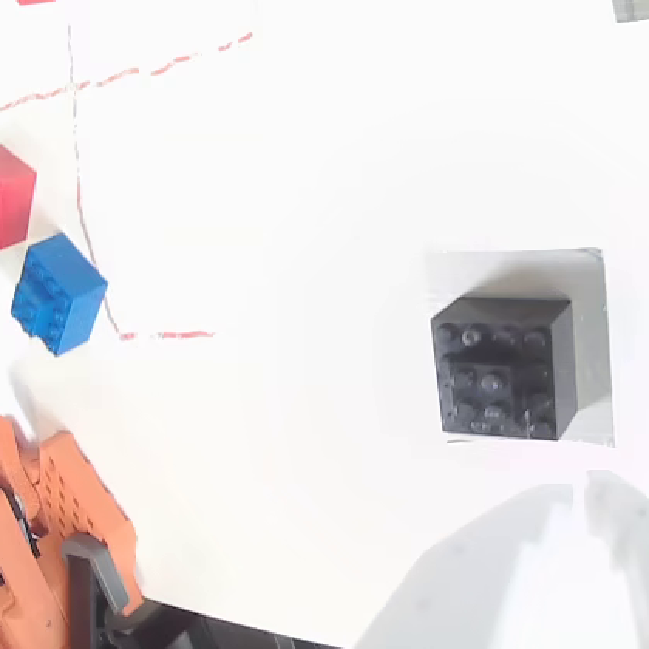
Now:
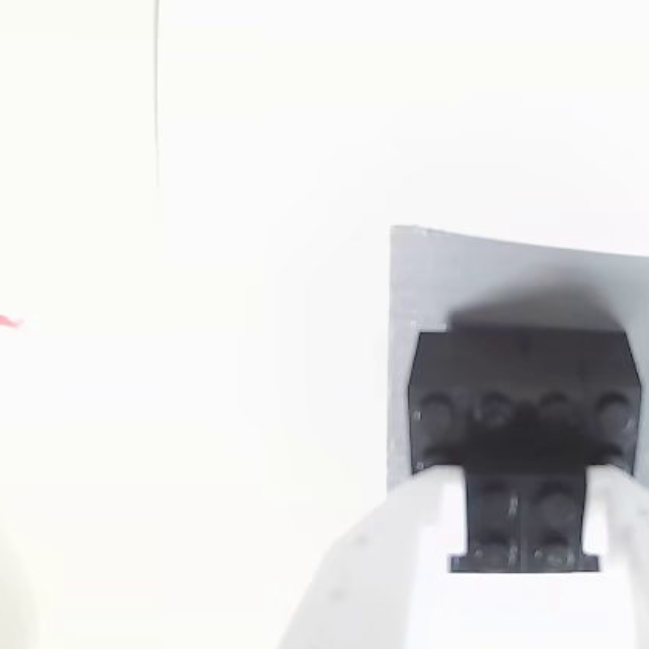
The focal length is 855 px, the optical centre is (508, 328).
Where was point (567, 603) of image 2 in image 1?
[564, 479]
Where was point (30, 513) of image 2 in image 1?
[233, 463]
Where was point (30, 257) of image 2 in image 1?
[228, 291]
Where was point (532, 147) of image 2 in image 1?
[486, 198]
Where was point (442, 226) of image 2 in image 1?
[450, 247]
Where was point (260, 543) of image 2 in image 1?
[379, 456]
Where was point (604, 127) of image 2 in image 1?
[520, 181]
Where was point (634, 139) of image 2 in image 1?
[537, 185]
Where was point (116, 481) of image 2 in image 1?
[290, 427]
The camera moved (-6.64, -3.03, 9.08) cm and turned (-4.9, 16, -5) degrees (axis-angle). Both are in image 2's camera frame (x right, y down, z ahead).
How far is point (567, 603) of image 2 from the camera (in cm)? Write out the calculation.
Match in image 1: (564, 479)
Lens distortion: too large to triangulate
Depth ≈ 15.3 cm
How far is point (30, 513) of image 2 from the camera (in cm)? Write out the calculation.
Match in image 1: (233, 463)
Lens distortion: too large to triangulate
Depth ≈ 16.3 cm
